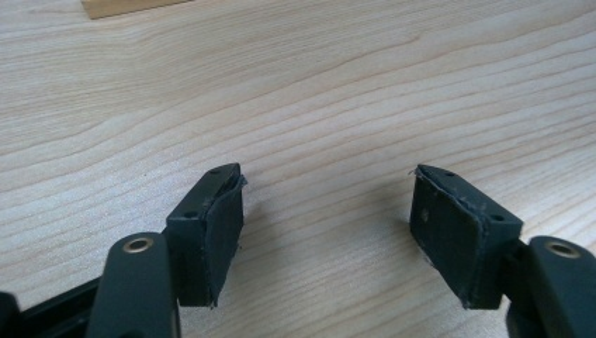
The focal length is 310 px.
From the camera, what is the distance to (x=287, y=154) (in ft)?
0.408

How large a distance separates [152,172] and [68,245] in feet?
0.122

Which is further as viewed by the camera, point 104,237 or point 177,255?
point 104,237

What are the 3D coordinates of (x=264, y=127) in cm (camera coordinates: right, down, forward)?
(-1.4, -1.8, 13.1)

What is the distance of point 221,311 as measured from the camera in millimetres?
96

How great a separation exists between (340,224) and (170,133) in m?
0.080

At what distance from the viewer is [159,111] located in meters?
0.135

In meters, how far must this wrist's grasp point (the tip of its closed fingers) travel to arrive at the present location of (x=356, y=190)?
0.013

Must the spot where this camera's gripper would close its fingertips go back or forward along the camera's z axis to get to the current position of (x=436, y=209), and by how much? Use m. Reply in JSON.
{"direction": "back", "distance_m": 0.032}

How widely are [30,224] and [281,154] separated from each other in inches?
3.75

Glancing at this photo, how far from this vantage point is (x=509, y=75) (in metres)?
0.146

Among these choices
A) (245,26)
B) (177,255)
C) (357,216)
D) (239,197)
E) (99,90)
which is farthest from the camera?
(245,26)

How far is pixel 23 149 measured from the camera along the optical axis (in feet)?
0.412

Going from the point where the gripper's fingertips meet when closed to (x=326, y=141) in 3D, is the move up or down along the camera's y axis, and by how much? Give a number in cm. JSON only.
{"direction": "up", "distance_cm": 1.9}

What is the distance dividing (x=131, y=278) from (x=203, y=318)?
0.047 metres

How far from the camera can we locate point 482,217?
0.216 ft

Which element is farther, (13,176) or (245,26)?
(245,26)

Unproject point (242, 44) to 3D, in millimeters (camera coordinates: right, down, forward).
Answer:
(-29, -64, 157)

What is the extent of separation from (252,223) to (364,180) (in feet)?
0.150

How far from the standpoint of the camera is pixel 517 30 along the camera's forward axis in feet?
0.536

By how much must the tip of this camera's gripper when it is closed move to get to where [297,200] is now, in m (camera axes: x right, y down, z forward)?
(-0.010, 0.004, 0.001)

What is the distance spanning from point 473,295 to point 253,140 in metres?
0.092

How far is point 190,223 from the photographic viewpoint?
0.066 m

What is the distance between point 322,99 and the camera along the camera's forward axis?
0.139m

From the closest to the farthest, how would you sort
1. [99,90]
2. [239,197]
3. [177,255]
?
[177,255]
[239,197]
[99,90]

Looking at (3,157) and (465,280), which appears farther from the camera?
(3,157)

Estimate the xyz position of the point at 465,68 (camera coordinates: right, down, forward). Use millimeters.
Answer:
(82, -49, 149)
